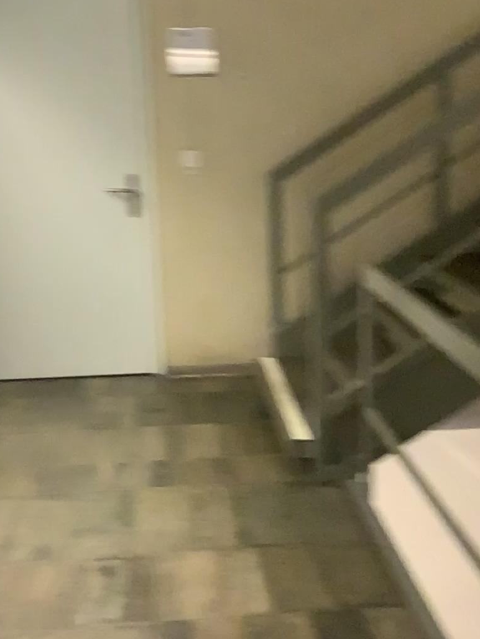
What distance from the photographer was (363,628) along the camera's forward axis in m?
2.84

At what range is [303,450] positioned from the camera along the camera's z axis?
4180 mm

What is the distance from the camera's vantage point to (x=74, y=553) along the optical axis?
3365mm

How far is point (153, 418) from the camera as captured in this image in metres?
4.78

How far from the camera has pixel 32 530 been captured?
11.7 feet

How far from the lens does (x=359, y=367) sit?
15.0 ft

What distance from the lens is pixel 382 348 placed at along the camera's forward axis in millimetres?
4697
